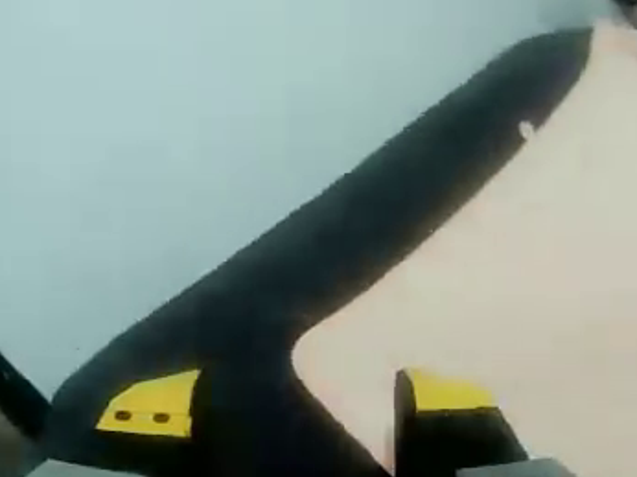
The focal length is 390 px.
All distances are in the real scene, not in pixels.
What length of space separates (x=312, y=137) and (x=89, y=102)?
36.5cm

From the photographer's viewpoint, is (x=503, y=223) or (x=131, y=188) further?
(x=131, y=188)

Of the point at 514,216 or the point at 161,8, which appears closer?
the point at 514,216

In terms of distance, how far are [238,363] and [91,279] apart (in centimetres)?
32.5

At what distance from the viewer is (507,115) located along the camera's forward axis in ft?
1.660

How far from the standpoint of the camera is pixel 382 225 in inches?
17.76

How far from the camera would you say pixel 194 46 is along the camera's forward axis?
521mm

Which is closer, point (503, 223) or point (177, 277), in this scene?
point (503, 223)

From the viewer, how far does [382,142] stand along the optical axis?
2.282ft

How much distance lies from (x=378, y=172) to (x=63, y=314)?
0.553 metres

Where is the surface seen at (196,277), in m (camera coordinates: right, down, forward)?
(-0.197, 0.065, 0.609)

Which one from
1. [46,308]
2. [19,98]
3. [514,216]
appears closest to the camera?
[514,216]

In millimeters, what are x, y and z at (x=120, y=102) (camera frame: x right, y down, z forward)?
(-291, -197, 496)

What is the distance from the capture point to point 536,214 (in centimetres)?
30.7

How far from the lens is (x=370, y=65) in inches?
25.62

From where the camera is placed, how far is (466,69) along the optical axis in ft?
2.435

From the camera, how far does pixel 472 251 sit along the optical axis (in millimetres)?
323

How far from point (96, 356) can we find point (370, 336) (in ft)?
1.638

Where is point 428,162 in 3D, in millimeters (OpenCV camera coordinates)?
(155, -104, 526)

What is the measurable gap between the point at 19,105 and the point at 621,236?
72.3 centimetres

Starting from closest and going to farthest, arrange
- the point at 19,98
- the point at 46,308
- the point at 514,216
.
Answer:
the point at 514,216 < the point at 19,98 < the point at 46,308

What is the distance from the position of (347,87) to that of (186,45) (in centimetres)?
28.2

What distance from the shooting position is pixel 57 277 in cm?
50.7
